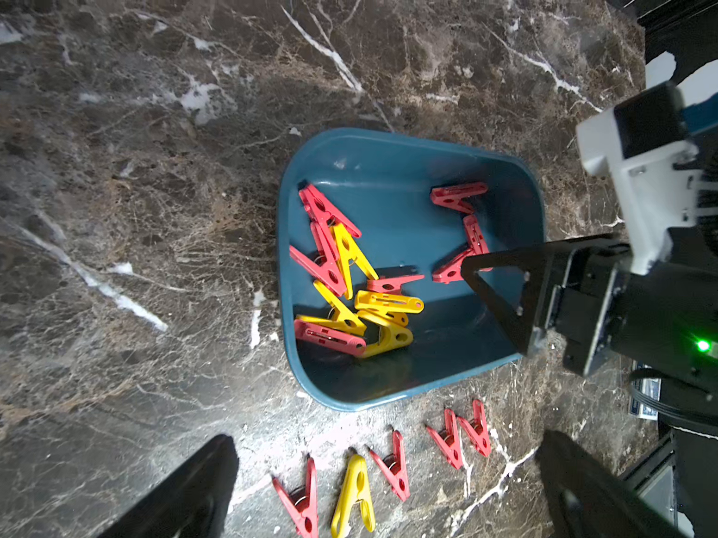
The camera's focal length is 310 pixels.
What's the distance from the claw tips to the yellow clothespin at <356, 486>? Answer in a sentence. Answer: From the fingertips, the distance to the yellow clothespin at <356, 486> comes to 19.7 cm.
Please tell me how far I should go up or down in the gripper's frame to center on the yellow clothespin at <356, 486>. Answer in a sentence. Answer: In the gripper's own frame, the vertical correction needed to align with the yellow clothespin at <356, 486> is 17.5 cm down.
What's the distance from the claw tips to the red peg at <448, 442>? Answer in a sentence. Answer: From the fingertips, the distance to the red peg at <448, 442> comes to 25.0 cm.
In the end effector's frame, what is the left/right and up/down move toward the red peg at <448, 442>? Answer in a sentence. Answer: The sideways and vertical offset from the gripper's axis to the red peg at <448, 442> is 6.4 cm right and 19.5 cm down.
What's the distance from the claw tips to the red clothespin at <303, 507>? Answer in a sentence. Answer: From the fingertips, the distance to the red clothespin at <303, 507> comes to 18.8 cm.
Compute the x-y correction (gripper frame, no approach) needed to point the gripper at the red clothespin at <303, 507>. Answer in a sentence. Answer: The in-plane displacement from the gripper axis to the red clothespin at <303, 507> amounts to 6.0 cm left and 16.5 cm down.
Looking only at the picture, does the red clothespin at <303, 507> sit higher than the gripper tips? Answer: No.
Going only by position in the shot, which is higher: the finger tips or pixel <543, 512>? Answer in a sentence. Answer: The finger tips are higher in the shot.
